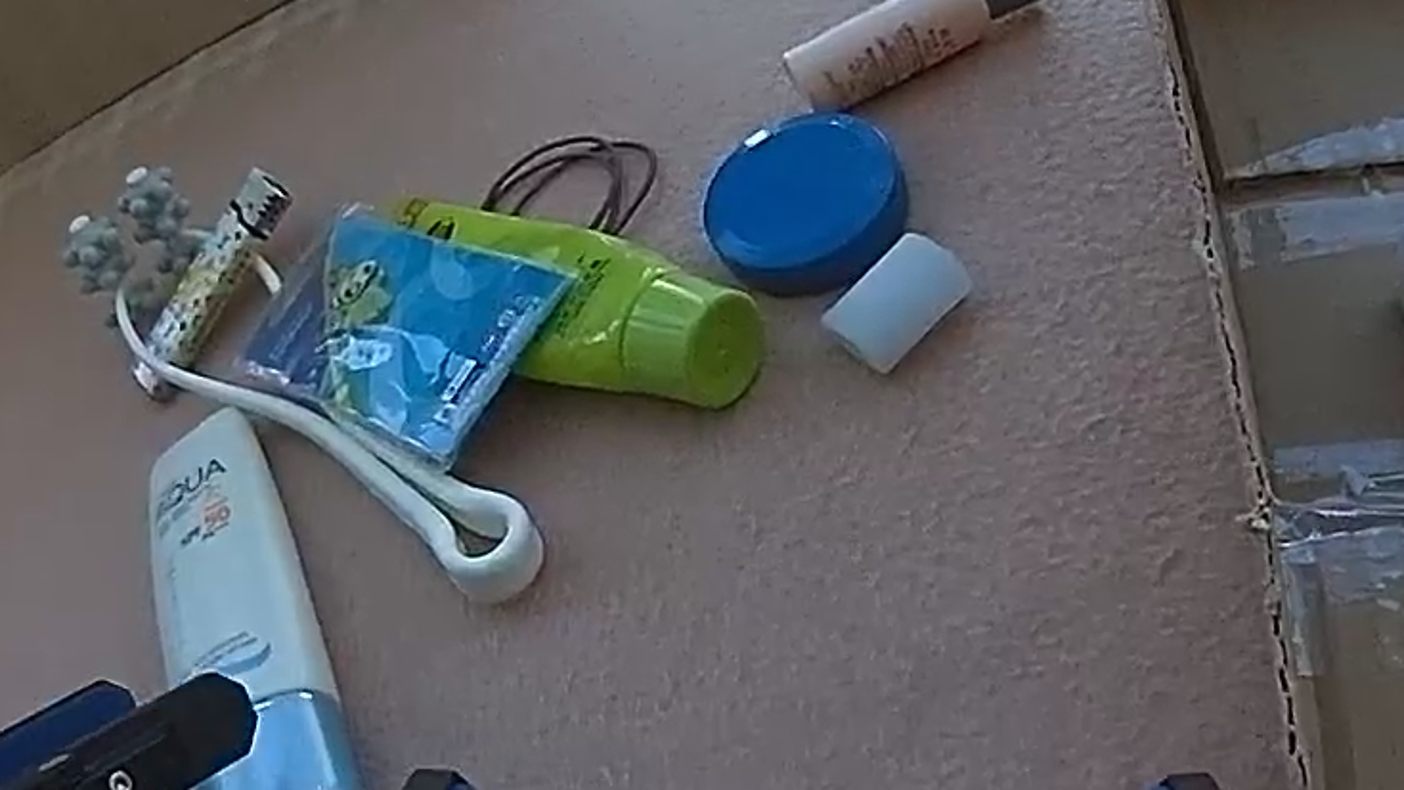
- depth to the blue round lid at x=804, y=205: 27.7cm
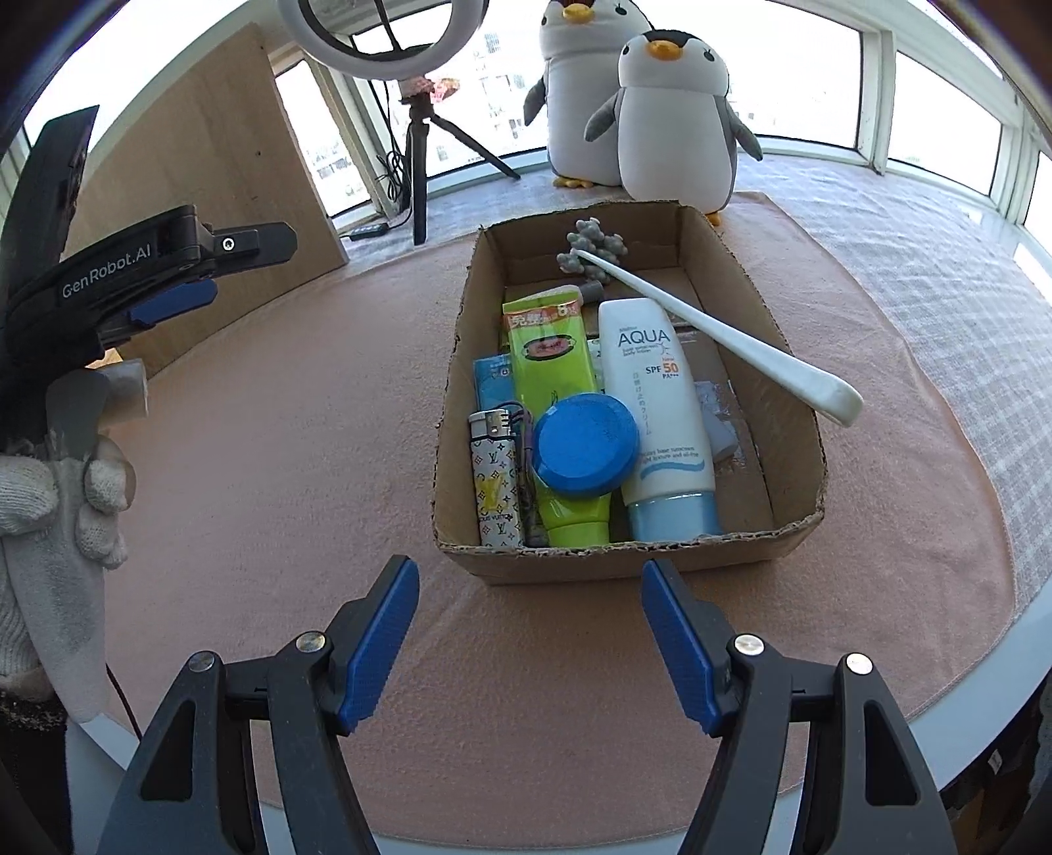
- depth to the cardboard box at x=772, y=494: 18.6cm
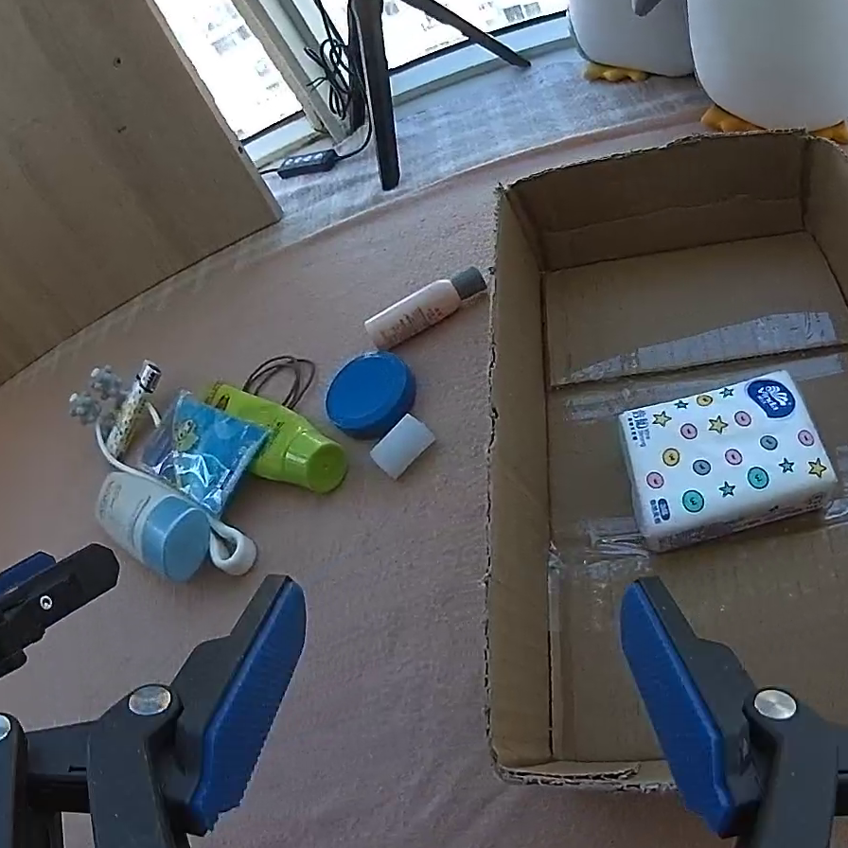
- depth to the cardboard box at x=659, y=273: 28.2cm
